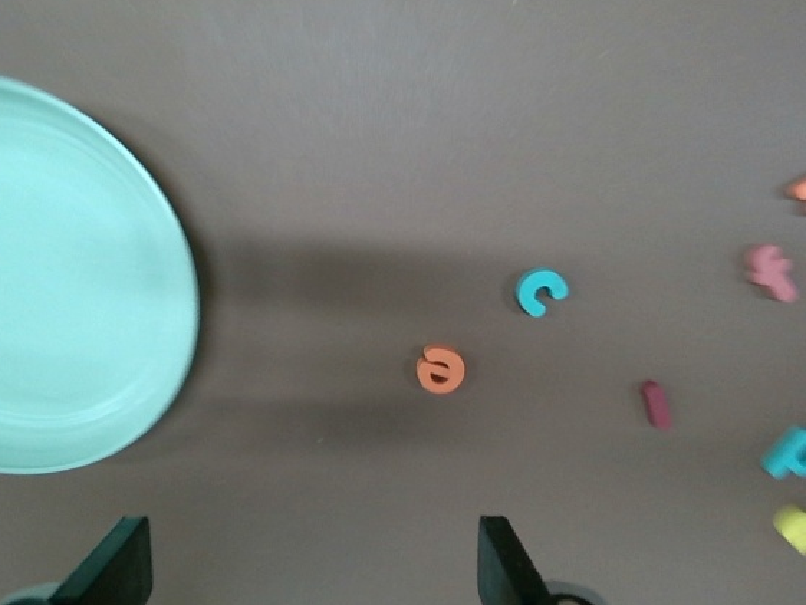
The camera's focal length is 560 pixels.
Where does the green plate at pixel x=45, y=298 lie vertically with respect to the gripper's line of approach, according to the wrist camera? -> The gripper's vertical error to the green plate at pixel x=45, y=298, expressed in its own frame, is 0.061 m up.
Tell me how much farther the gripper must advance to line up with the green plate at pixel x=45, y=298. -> Moving straight along its axis, the tool tip reaches the level of the green plate at pixel x=45, y=298 after 0.132 m.
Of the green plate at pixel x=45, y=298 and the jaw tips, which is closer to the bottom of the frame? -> The jaw tips are closer to the bottom edge than the green plate at pixel x=45, y=298.
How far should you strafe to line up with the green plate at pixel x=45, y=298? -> The horizontal offset in the image from the tool tip to the green plate at pixel x=45, y=298 is 0.150 m left.
